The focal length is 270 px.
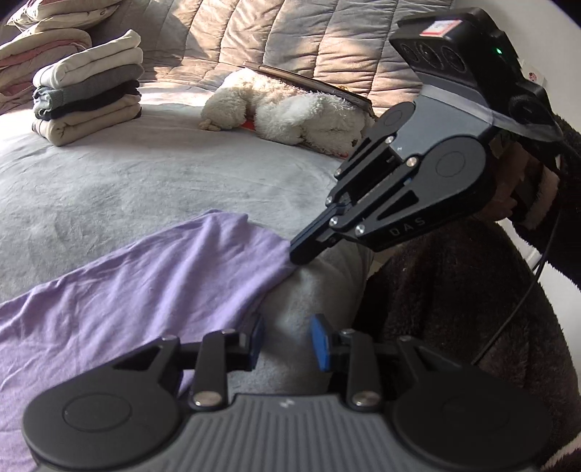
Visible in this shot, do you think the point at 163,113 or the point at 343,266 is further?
the point at 163,113

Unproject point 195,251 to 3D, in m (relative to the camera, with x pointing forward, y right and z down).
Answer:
(0.191, -0.066, -0.003)

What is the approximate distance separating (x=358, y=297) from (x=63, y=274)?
9.63 inches

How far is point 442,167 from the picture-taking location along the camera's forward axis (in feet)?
0.388

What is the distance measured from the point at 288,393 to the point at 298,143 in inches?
15.28

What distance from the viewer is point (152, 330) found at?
140 millimetres

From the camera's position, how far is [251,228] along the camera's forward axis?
0.228 meters

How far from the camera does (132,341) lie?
0.131 m

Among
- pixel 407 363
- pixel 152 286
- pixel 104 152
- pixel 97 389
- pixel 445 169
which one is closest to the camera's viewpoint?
pixel 97 389

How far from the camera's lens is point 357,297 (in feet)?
0.778

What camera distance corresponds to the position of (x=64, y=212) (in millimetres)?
190

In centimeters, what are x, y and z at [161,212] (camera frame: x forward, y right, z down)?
(22.4, -11.3, -3.9)

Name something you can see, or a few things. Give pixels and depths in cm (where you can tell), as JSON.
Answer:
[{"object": "long purple garment", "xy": [145, 283], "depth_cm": 16.1}, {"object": "dark fleece sleeve", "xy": [560, 230]}, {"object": "white plush toy", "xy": [291, 109], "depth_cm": 38.2}]

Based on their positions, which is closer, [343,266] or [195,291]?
[195,291]

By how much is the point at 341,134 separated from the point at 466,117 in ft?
1.054

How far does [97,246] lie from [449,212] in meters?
0.237

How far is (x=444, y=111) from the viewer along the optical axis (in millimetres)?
129

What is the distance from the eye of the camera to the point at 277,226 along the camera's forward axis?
9.57 inches
